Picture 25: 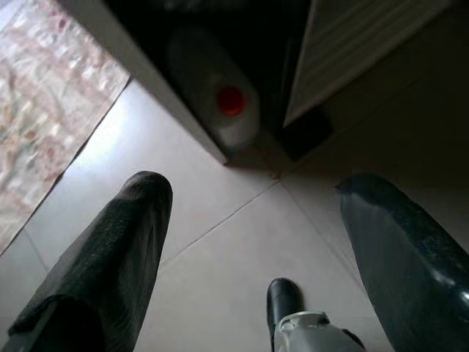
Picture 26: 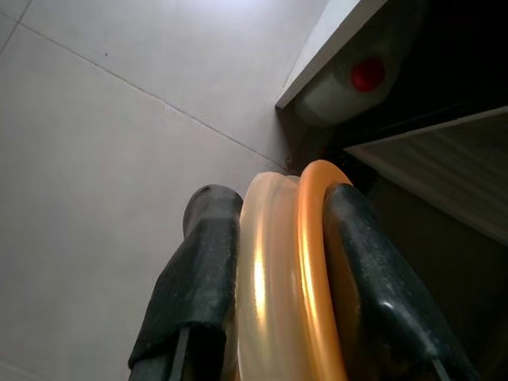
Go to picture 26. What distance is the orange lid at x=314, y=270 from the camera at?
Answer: 3 inches
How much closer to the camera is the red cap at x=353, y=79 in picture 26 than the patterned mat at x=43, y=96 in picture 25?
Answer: 13 inches
